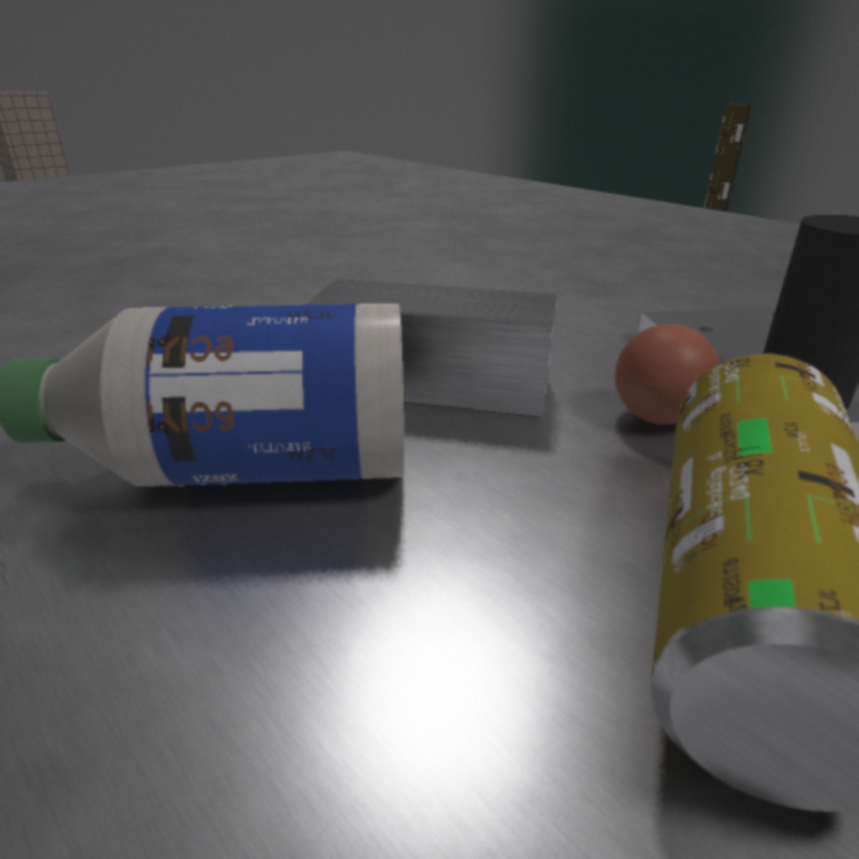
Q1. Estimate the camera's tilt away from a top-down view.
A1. approx. 60°

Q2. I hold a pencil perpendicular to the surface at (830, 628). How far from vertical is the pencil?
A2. approx. 45°

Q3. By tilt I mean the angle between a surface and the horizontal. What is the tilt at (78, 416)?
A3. approx. 79°

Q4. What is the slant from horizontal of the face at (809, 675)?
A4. approx. 90°

